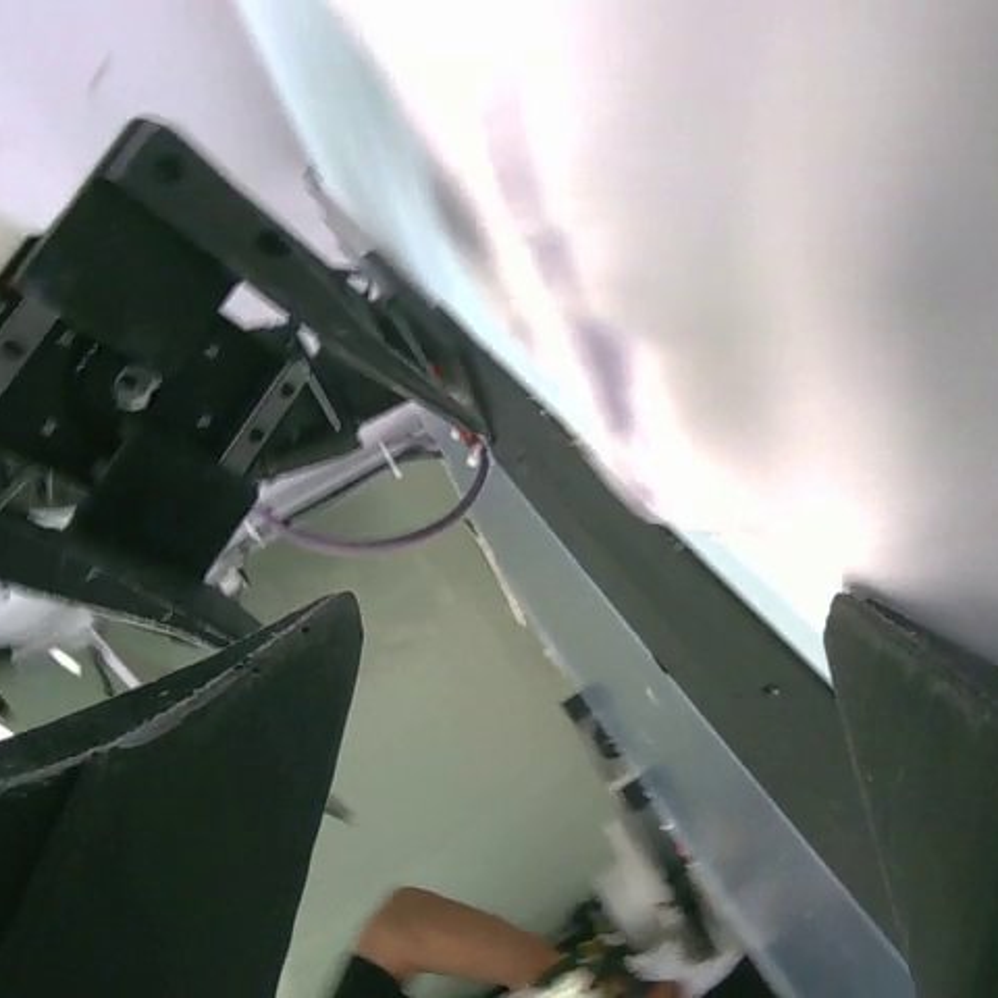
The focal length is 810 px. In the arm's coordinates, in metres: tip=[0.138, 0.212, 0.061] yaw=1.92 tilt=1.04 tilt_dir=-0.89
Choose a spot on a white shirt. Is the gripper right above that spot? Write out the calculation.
White shirt: at (926, 250)
Going straight down, the gripper lands at: (800, 458)
Offset right in the image ≈ 0.002 m
Offset up in the image ≈ 0.064 m
Image right, in the arm's axes = (cos(yaw), sin(yaw)) = (cos(1.92), sin(1.92)) = (-0.342, 0.940)
Image up, in the arm's axes = (-sin(yaw), cos(yaw)) = (-0.940, -0.342)
Move = offset right * image right + offset up * image up = 0.002 * (-0.342, 0.940) + 0.064 * (-0.940, -0.342) = (-0.061, -0.020) m
Goal = tip + move = (0.138, 0.212) + (-0.061, -0.020) = (0.077, 0.192) m
Distance to move = sqrt((-0.061)^2 + (-0.020)^2) = 0.064 m
Lined up (within 0.02 m)? 0.064 >= 0.02, so no
